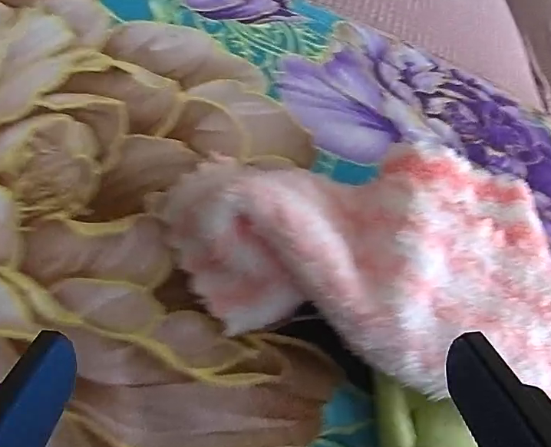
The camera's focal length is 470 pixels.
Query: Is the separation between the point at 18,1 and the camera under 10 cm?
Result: No.
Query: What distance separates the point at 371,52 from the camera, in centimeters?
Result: 28.1 cm.
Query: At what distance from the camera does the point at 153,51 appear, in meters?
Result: 0.229 m.
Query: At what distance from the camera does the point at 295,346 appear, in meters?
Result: 0.162 m.
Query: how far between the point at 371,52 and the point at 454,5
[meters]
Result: 0.168 m.
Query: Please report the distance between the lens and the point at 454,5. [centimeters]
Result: 37.7 cm.
